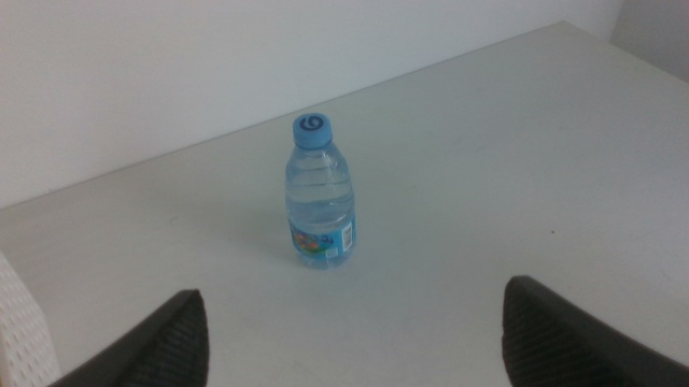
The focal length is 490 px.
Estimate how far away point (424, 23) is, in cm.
68.8
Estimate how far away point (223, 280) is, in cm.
49.0
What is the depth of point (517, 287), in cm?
10.9
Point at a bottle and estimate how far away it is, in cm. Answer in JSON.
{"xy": [321, 194], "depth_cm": 41.5}
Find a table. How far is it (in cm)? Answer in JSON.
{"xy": [517, 151], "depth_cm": 60.9}
